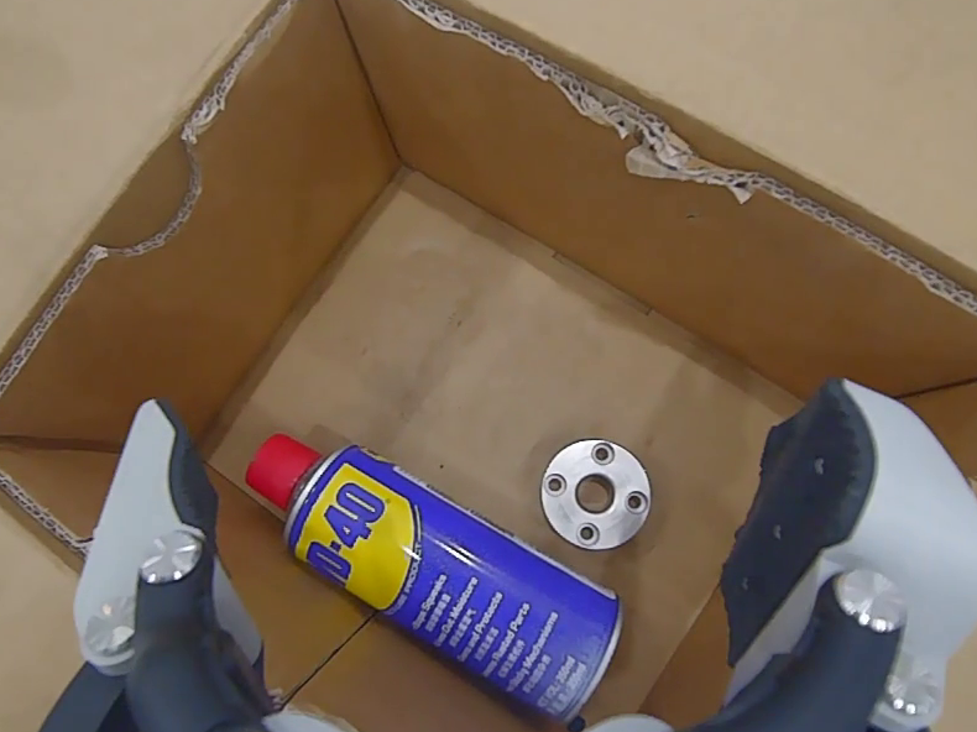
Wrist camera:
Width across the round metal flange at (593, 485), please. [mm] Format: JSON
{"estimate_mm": 58}
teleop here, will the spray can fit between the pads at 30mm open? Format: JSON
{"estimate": false}
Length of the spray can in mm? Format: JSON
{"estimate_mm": 195}
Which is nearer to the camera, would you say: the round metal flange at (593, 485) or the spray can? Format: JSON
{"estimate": "spray can"}
